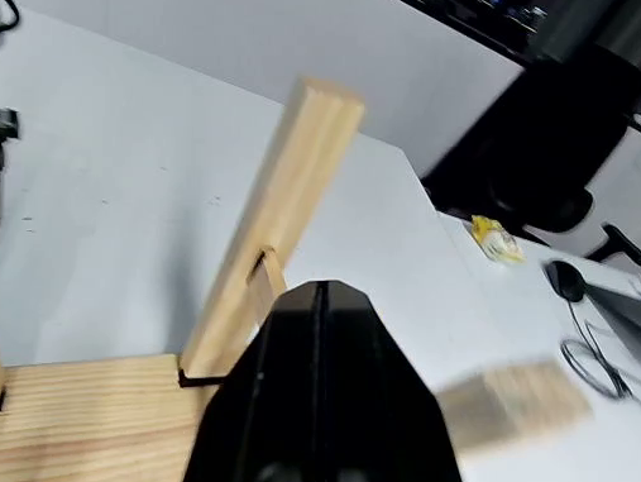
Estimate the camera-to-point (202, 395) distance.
11.7 in
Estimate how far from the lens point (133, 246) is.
15.3 in
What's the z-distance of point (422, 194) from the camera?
30.1 in
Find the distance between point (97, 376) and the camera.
11.0 in
